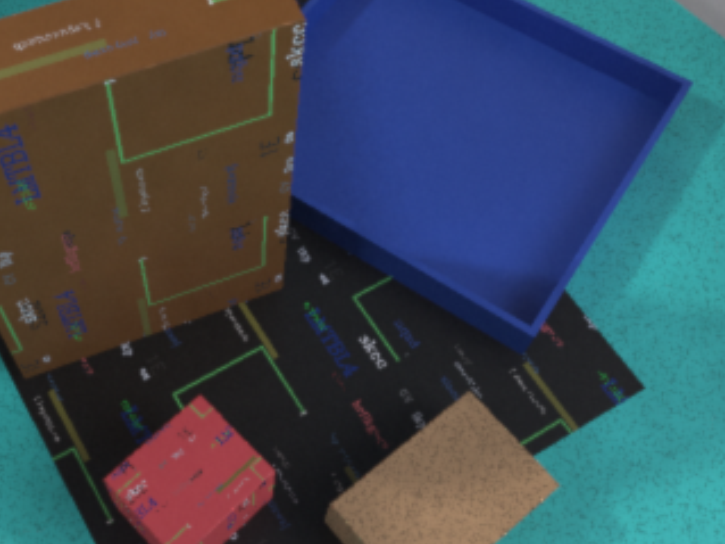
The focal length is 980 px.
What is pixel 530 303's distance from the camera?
75.5 cm

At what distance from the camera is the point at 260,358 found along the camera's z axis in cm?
71.3

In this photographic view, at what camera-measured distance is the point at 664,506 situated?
700 mm

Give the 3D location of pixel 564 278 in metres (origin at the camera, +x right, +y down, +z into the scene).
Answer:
(0.143, 0.005, 0.734)

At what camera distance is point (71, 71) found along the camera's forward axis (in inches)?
17.80

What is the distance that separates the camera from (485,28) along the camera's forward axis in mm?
875

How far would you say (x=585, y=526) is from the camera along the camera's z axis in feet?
2.251

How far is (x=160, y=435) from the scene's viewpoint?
610 mm

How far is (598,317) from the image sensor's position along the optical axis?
2.497ft

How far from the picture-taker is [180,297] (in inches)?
26.76

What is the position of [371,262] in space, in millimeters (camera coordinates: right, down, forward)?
(6, -7, 756)

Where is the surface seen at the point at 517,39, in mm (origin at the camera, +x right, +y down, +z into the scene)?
(130, -198, 872)
